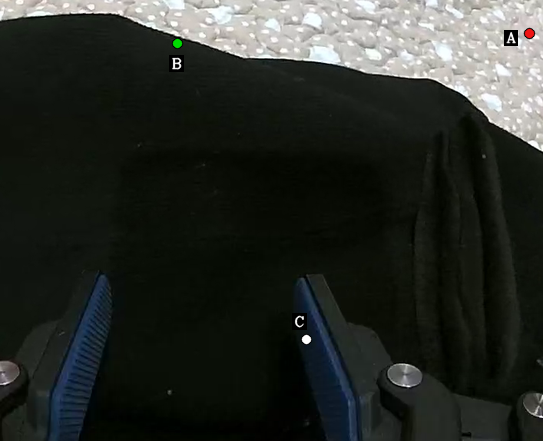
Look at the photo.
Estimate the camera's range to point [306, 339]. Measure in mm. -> 107
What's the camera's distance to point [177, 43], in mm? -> 151
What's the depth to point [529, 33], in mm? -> 331
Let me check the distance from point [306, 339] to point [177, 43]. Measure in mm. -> 106
